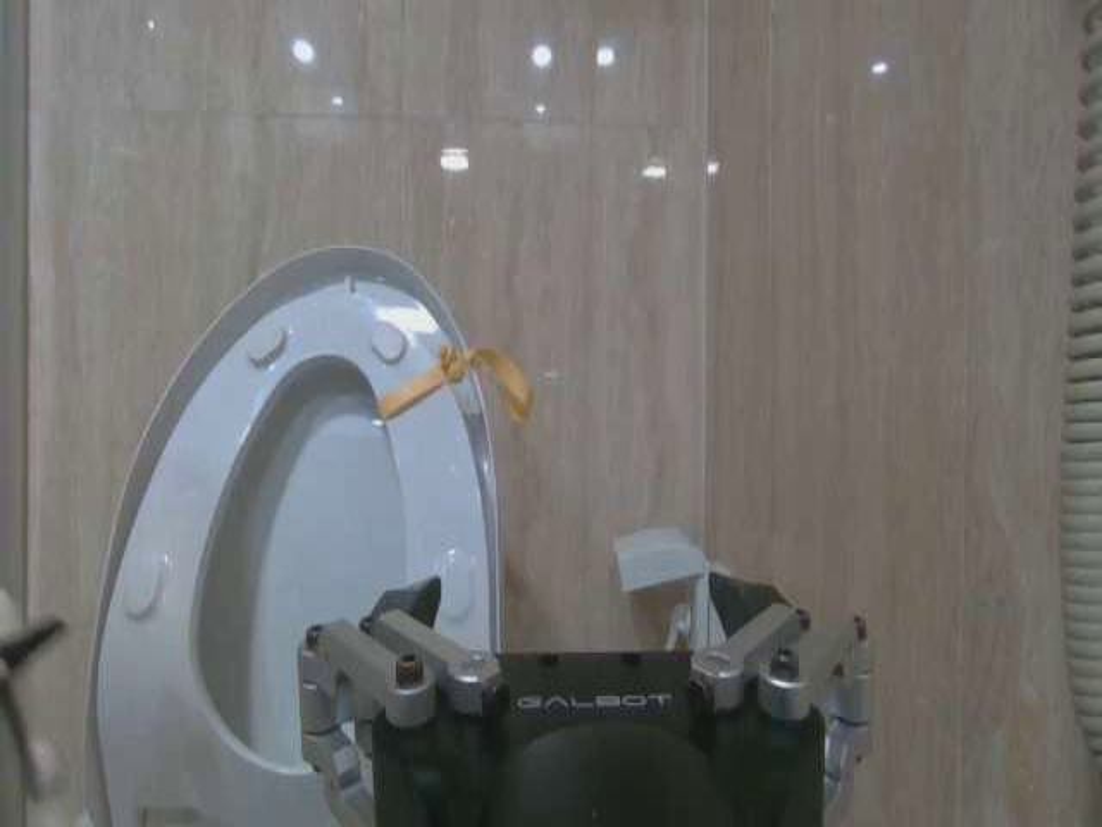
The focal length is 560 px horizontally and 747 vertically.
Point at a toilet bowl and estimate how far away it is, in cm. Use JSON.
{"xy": [278, 507], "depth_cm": 60.0}
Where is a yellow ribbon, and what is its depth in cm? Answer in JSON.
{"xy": [457, 362], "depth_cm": 57.3}
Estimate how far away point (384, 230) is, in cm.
86.1
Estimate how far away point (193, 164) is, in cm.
85.2
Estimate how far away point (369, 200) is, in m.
0.860
